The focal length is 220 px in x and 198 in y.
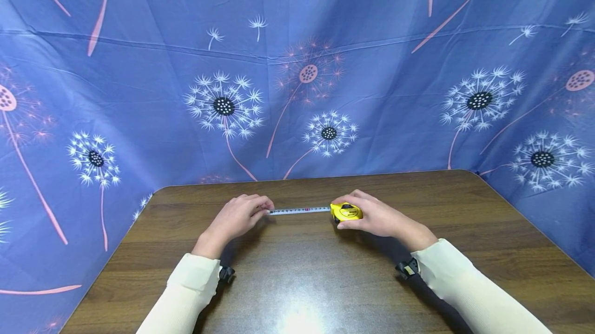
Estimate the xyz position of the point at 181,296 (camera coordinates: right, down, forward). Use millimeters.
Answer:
(-175, 225, 340)

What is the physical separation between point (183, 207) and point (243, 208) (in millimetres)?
277

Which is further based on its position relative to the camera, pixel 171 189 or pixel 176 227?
pixel 171 189

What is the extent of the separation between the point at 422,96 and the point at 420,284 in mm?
468

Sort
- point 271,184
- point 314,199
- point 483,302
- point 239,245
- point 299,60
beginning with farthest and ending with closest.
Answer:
1. point 271,184
2. point 314,199
3. point 239,245
4. point 299,60
5. point 483,302

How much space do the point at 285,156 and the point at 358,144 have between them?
0.695 ft

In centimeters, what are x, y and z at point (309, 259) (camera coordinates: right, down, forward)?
(3.9, 22.5, 47.7)

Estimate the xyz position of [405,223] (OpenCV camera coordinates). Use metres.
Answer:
(0.207, 0.114, 0.393)

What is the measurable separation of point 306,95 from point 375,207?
1.026 ft

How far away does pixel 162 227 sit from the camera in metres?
0.565

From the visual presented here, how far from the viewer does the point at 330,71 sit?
0.469 metres

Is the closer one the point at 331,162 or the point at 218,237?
the point at 218,237

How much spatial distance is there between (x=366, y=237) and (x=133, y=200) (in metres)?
0.612

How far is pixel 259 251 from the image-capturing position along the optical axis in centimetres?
50.1

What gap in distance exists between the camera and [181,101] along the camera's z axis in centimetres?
48.7

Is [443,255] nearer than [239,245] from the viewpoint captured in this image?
Yes

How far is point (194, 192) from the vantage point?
0.673 meters

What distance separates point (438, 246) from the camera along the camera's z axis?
35.4 centimetres

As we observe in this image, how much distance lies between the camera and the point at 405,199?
603 mm

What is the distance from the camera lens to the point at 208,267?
14.46 inches

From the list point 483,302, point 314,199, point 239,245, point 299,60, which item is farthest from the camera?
point 314,199

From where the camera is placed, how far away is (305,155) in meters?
0.634

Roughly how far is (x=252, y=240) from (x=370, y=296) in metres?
0.283
